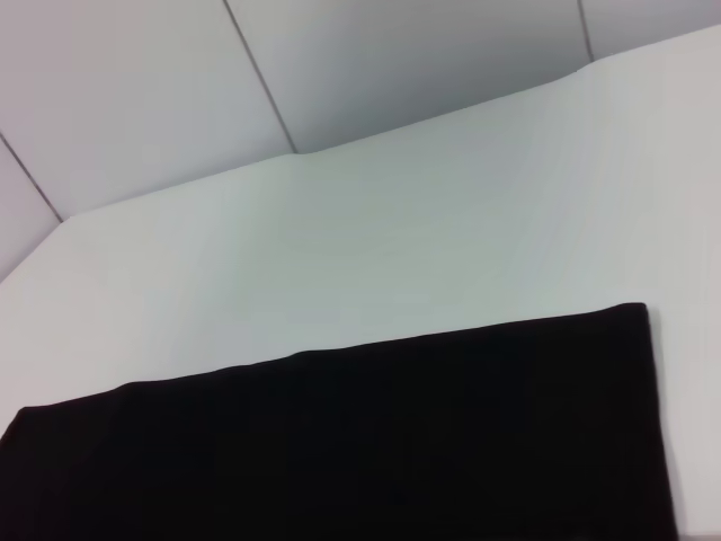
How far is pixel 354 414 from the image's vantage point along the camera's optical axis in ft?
1.462

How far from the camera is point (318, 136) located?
87.6 cm

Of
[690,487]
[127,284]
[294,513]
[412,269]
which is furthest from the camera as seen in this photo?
[127,284]

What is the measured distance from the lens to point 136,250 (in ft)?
2.740

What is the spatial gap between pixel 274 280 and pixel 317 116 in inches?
11.79

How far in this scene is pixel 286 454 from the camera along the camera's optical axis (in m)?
0.439

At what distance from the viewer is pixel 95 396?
1.933ft

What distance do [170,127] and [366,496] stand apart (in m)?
0.666

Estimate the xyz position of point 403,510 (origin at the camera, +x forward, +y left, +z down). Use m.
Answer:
(0.369, -0.020, 0.128)

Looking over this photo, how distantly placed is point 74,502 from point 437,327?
0.927 feet

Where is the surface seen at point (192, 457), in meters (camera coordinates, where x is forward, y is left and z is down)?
(0.472, 0.120, 0.127)

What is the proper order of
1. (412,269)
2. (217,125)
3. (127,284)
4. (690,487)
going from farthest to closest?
(217,125), (127,284), (412,269), (690,487)

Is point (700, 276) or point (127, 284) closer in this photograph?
point (700, 276)

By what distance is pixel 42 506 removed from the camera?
1.616 ft

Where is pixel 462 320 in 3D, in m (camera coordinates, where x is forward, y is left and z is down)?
(0.482, -0.067, 0.034)

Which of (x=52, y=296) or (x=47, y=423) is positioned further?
(x=52, y=296)

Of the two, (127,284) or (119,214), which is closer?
(127,284)

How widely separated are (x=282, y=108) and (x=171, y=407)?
0.455 meters

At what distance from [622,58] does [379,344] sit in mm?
462

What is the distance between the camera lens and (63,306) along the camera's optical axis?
2.571 ft

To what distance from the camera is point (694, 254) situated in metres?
0.448

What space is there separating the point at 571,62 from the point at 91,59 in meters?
0.583

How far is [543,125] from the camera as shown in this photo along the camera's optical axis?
688 mm
